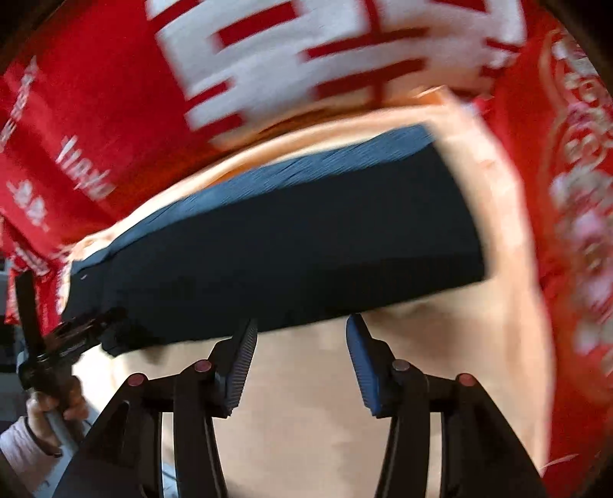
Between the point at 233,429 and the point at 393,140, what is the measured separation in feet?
0.96

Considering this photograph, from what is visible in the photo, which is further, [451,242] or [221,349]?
[451,242]

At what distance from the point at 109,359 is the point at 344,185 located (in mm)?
383

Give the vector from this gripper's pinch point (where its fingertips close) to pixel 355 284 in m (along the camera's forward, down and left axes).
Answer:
(0.030, -0.021, -0.036)

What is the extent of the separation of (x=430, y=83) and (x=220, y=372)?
24.5cm

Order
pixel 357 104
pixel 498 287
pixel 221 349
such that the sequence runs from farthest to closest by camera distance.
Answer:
1. pixel 357 104
2. pixel 498 287
3. pixel 221 349

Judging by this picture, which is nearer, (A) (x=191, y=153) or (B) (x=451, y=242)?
(B) (x=451, y=242)

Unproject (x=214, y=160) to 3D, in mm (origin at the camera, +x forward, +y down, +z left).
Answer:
(229, -110, 95)

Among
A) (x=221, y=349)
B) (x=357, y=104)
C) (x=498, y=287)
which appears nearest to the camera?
(x=221, y=349)

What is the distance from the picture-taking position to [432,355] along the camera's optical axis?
13.3 centimetres

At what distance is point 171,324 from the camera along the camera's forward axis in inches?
7.85

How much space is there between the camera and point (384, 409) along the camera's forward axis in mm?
62

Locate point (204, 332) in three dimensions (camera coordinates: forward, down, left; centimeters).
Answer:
(19.0, 6.3, 8.6)

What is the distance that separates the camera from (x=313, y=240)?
17.1 cm

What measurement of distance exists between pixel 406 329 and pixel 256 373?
0.12m

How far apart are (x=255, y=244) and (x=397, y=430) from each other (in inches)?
6.38

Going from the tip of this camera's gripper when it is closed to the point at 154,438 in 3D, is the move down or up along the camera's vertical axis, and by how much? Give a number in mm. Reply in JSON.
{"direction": "down", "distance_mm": 20}

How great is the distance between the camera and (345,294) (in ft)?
0.53

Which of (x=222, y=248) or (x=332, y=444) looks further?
(x=222, y=248)

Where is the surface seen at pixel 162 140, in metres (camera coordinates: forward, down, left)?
(0.185, -0.122, 0.141)

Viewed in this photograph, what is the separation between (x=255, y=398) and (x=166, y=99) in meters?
0.27

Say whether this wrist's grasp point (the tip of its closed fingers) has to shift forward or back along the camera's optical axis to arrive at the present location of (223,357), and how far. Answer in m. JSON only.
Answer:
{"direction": "back", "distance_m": 0.047}

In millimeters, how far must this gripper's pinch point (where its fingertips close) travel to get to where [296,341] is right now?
49

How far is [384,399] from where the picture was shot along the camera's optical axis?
0.210ft

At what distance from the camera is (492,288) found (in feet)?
0.41

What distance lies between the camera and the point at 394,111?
16.2cm

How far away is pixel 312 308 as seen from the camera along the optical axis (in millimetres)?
168
